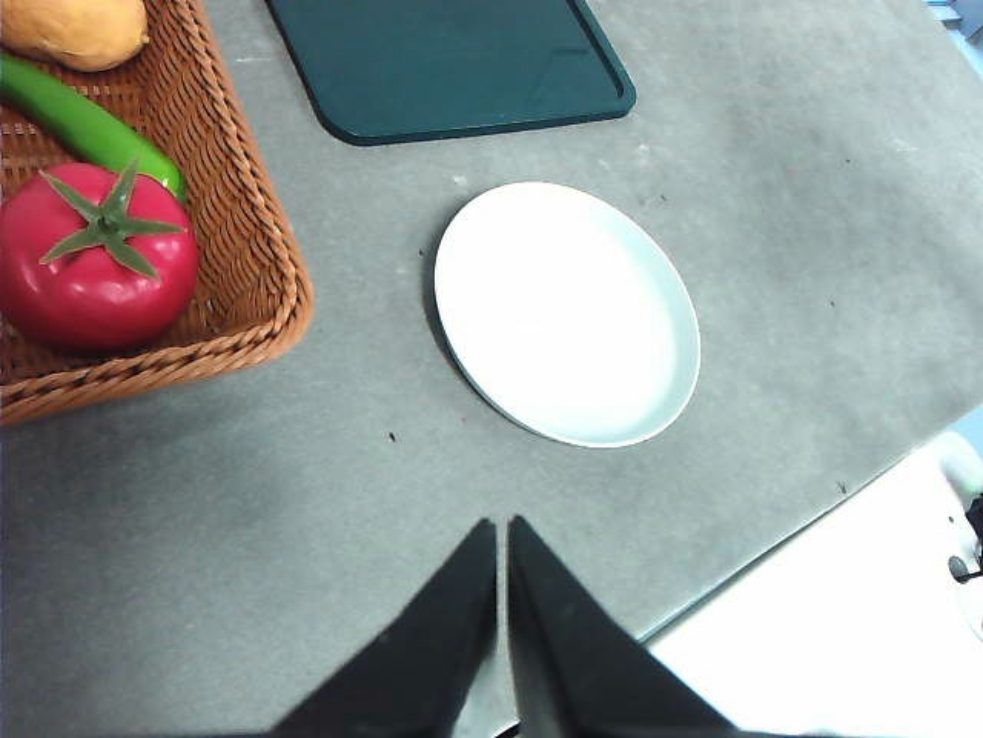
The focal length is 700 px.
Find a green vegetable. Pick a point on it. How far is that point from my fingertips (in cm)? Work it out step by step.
Where the fingertips would meet: pixel (508, 537), depth ≈ 12.3 cm
Green vegetable: pixel (92, 126), depth ≈ 33.2 cm
Forward = object depth - fingertip depth = 33.2 - 12.3 = 20.9 cm
Right of the fingertips ≈ -19.6 cm
Down from the fingertips ≈ -14.5 cm
Straight-line distance = √(forward² + right² + down²) = √(20.9² + (-19.6)² + (-14.5)²) = 32.1 cm
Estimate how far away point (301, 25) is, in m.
0.46
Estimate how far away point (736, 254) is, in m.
0.55
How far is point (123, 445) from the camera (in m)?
0.32
